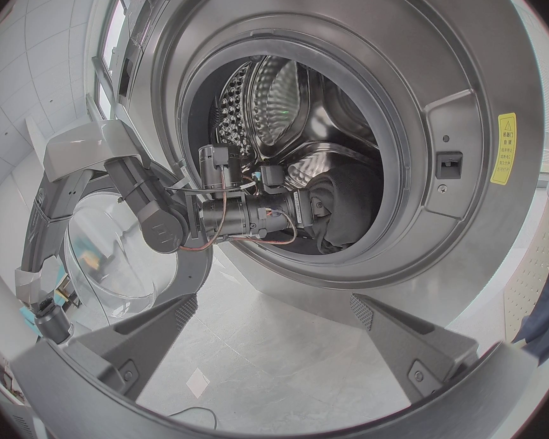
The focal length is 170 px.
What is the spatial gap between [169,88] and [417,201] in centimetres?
32.0

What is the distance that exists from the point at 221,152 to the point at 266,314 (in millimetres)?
566

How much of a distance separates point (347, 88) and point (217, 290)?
2.765 feet

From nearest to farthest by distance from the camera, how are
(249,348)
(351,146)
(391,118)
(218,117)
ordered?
(391,118) → (218,117) → (351,146) → (249,348)

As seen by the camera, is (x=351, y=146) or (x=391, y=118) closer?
(x=391, y=118)

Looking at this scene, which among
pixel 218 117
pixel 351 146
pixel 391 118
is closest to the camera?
pixel 391 118

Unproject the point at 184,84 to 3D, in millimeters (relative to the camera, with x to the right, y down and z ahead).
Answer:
(-110, -166, 148)

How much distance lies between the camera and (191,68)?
0.130 meters

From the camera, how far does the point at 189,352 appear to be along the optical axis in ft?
1.684

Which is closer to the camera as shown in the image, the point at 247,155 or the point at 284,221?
the point at 284,221

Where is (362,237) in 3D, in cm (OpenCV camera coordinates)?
(10.5, 2.1, 18.2)

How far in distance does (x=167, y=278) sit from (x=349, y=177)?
42.4 cm

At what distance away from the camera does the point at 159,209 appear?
15.9 centimetres

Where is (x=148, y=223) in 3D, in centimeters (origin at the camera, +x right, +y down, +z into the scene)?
(-14.3, 0.6, 15.9)

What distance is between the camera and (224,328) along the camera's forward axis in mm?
561

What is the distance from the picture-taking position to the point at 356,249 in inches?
7.81

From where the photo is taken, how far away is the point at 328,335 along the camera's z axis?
1.362 ft

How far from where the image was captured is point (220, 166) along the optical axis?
17.4cm

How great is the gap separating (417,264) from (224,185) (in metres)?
0.251

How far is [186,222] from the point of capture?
18.1 centimetres

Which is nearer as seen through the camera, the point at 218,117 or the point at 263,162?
the point at 218,117

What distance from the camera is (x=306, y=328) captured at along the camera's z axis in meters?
0.458

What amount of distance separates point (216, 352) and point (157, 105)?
73.2 centimetres
